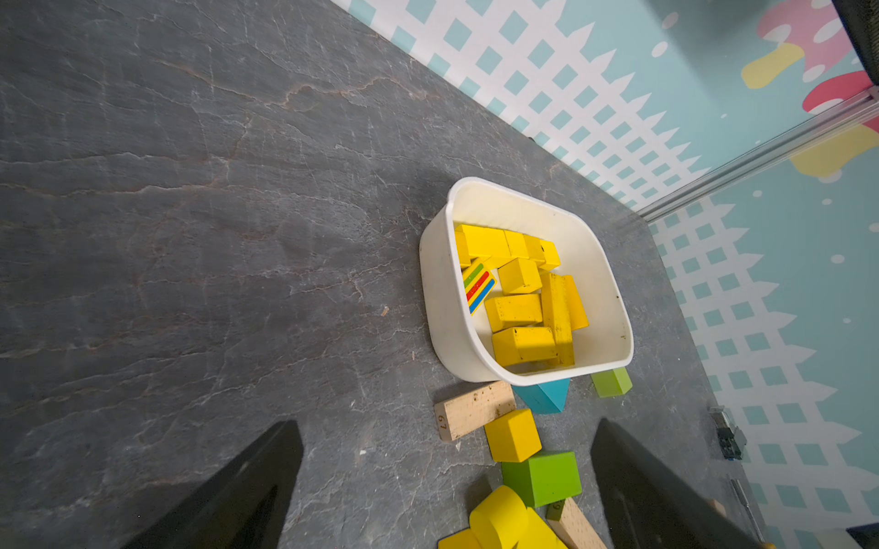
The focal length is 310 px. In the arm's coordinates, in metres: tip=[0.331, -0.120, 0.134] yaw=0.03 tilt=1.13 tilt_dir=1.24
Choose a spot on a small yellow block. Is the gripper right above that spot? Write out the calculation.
Small yellow block: pixel (511, 433)
Going straight down, the gripper lands at: (319, 451)
Offset right in the image: about 0.132 m
Offset up in the image: about 0.012 m
Image right, in the arm's axes = (cos(yaw), sin(yaw)) = (cos(0.03), sin(0.03)) = (1.000, 0.030)
Image up, in the arm's axes = (-sin(yaw), cos(yaw)) = (-0.030, 1.000)
Move = offset right * image right + offset up * image up = 0.132 * (1.000, 0.030) + 0.012 * (-0.030, 1.000) = (0.132, 0.016) m
Goal = tip + move = (0.331, -0.120) + (0.132, 0.016) = (0.463, -0.104) m
Distance to move = sqrt(0.132^2 + 0.016^2) = 0.133 m
Lined up (within 0.02 m)? 0.133 >= 0.02, so no
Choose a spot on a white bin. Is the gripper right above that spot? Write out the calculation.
White bin: pixel (483, 202)
Going straight down, the gripper lands at: (319, 451)
Offset right in the image: about 0.099 m
Offset up in the image: about 0.194 m
Image right, in the arm's axes = (cos(yaw), sin(yaw)) = (cos(0.03), sin(0.03)) = (1.000, 0.030)
Image up, in the arm's axes = (-sin(yaw), cos(yaw)) = (-0.030, 1.000)
Move = offset right * image right + offset up * image up = 0.099 * (1.000, 0.030) + 0.194 * (-0.030, 1.000) = (0.093, 0.197) m
Goal = tip + move = (0.331, -0.120) + (0.093, 0.197) = (0.424, 0.077) m
Distance to move = sqrt(0.093^2 + 0.197^2) = 0.218 m
Lined up (within 0.02 m)? 0.218 >= 0.02, so no
